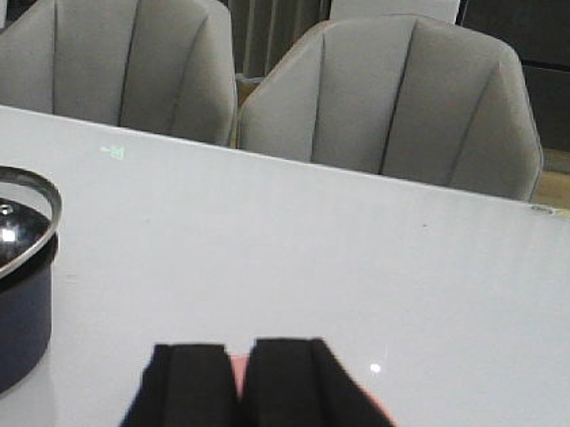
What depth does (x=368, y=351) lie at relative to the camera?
1.795 ft

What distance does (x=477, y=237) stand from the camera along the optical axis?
0.758 m

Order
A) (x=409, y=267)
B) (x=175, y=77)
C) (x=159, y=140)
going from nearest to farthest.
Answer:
(x=409, y=267) → (x=159, y=140) → (x=175, y=77)

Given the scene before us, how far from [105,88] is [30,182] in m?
0.741

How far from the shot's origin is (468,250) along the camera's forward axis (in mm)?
732

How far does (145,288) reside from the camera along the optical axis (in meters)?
0.589

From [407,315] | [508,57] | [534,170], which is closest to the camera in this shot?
[407,315]

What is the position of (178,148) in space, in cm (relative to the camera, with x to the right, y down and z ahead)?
(-14.7, -9.0, 90.6)

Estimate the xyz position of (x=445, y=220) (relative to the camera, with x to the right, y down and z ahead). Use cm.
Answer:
(18.6, 0.8, 79.3)

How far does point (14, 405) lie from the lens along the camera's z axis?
44.1 cm

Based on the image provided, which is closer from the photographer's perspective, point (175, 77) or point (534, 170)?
point (534, 170)

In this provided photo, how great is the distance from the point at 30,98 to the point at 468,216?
0.788m

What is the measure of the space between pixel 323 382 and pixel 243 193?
0.702 meters

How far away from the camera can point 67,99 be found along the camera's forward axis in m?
1.193

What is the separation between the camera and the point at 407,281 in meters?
0.655

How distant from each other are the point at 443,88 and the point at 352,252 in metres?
0.508

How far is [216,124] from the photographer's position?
1.091 meters

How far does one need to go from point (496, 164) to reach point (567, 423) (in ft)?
1.925

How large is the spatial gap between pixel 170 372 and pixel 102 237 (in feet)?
1.915

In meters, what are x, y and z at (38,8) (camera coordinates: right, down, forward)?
(-0.438, -0.365, 1.157)

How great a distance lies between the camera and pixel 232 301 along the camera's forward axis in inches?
23.09

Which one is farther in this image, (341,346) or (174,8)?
(174,8)
